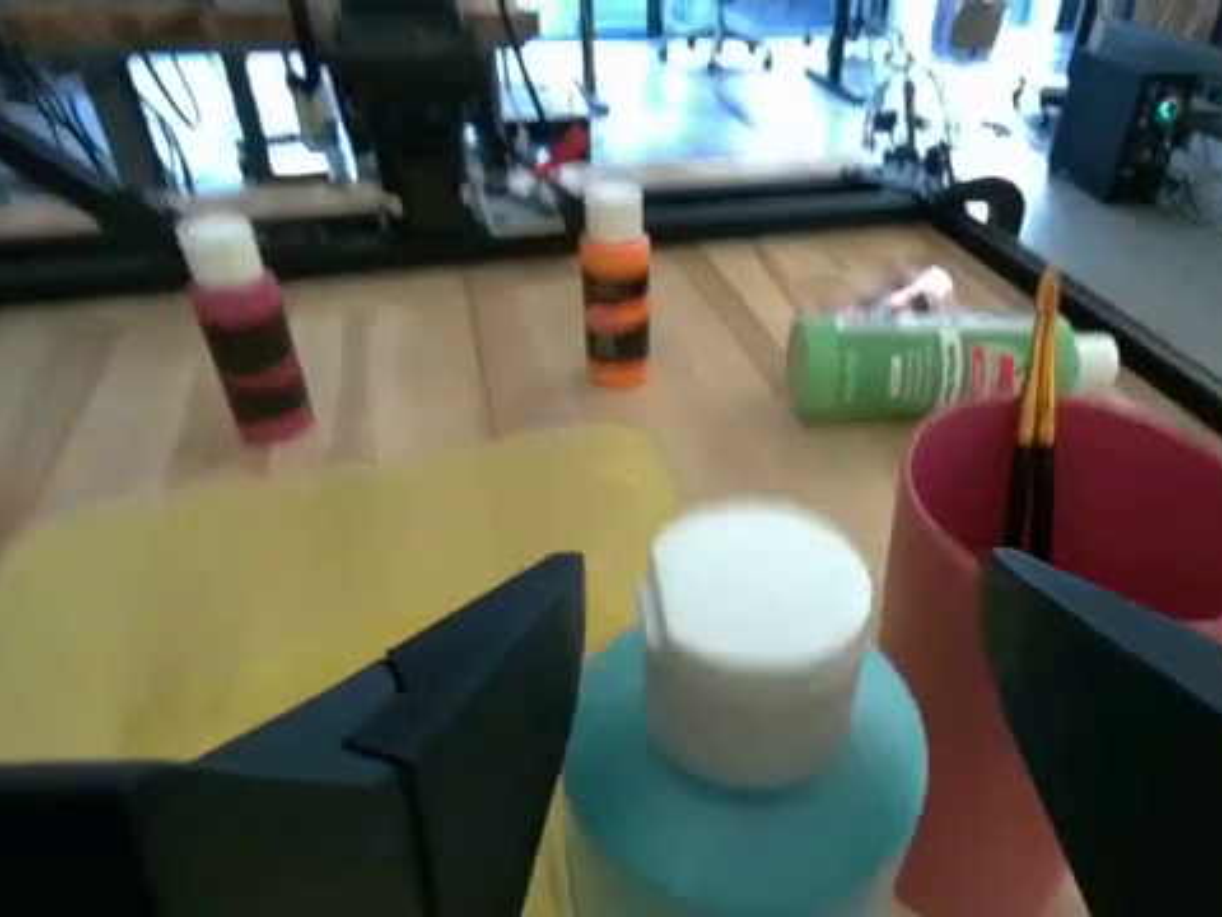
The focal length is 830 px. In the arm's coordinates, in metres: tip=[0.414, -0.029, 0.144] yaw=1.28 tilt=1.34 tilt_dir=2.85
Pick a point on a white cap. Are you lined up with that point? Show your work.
White cap: pixel (742, 689)
Going straight down, the gripper lands at: (803, 592)
Offset right in the image ≈ -0.009 m
Offset up in the image ≈ -0.023 m
Image right, in the arm's axes = (cos(yaw), sin(yaw)) = (cos(1.28), sin(1.28)) = (0.287, 0.958)
Image up, in the arm's axes = (-sin(yaw), cos(yaw)) = (-0.958, 0.287)
Move = offset right × image right + offset up × image up = -0.009 × (0.287, 0.958) + (-0.023) × (-0.958, 0.287) = (0.019, -0.015) m
Target = tip + move = (0.414, -0.029) + (0.019, -0.015) = (0.433, -0.044) m
Length of the move = √(0.019² + (-0.015)²) = 0.024 m
Lined up (within 0.02 m)? 0.024 ≥ 0.02, so no
